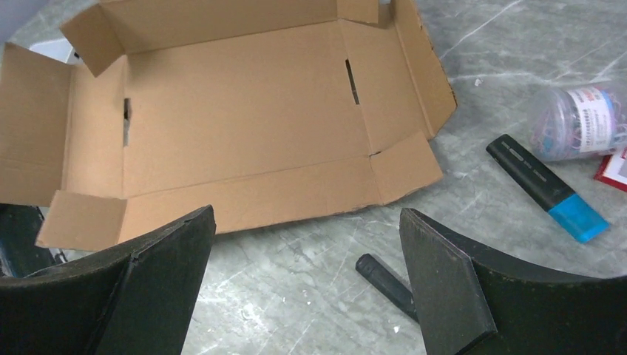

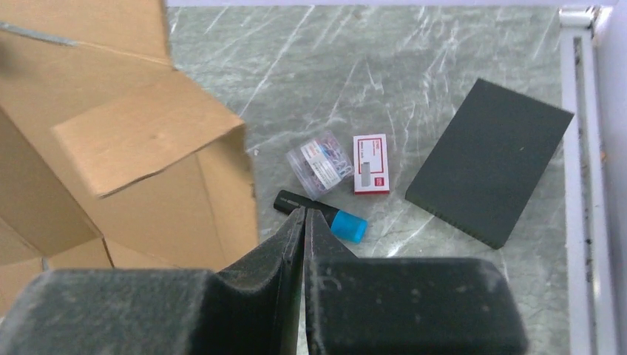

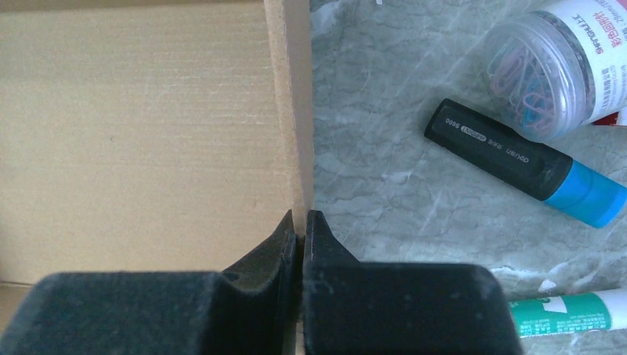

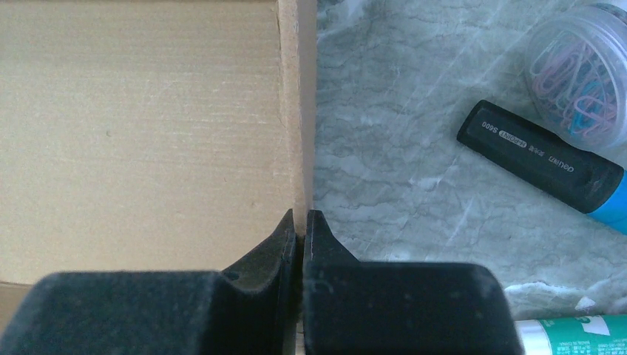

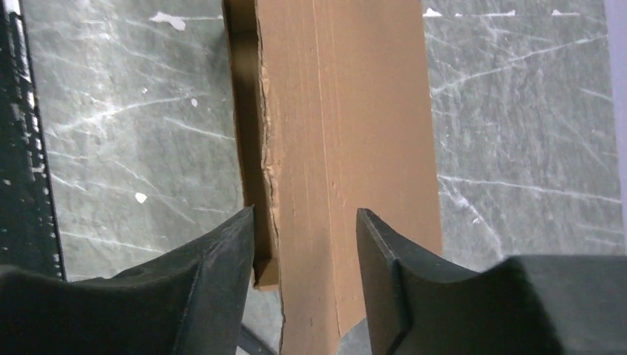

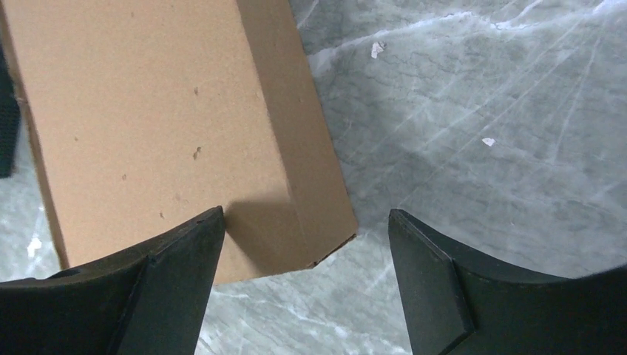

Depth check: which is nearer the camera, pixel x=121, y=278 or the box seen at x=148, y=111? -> pixel x=121, y=278
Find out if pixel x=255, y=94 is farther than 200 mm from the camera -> no
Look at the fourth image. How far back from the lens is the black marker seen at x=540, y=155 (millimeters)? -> about 155 mm
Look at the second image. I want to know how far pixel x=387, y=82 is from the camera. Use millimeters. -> about 408 mm
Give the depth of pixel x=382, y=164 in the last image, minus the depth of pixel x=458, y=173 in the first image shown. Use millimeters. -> -118 mm
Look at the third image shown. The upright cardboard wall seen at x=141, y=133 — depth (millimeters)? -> about 174 mm
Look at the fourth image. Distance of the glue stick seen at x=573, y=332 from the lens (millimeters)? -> about 163 mm
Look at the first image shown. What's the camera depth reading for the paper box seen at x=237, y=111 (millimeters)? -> about 353 mm
